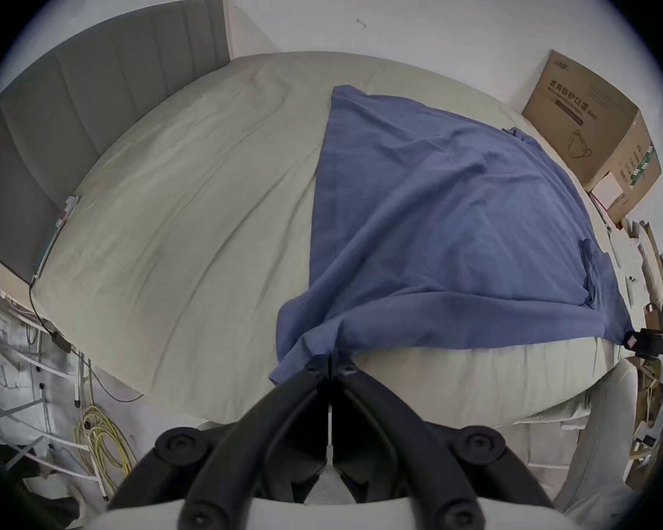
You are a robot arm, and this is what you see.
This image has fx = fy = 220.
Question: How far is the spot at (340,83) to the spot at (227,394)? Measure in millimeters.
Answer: That's roughly 559 mm.

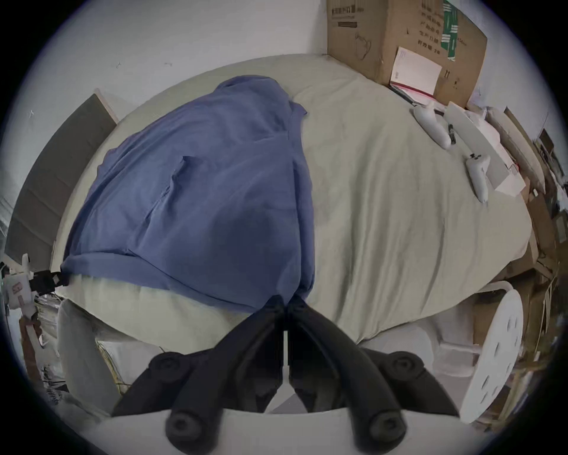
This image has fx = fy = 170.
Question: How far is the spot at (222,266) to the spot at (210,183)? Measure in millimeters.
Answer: That's roughly 110 mm.

